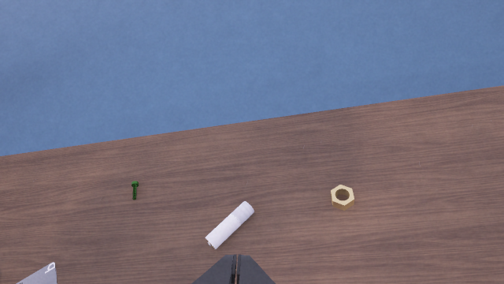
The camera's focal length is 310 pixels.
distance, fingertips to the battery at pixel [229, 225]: 15.5 cm
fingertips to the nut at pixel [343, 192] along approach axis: 15.9 cm
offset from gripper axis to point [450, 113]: right by 22.0 cm, up by 5.9 cm
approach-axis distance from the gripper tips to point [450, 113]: 20.5 cm
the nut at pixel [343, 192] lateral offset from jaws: right by 9.4 cm
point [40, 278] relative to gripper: left by 19.8 cm, down by 9.9 cm, forward by 16.3 cm
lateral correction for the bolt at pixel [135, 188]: left
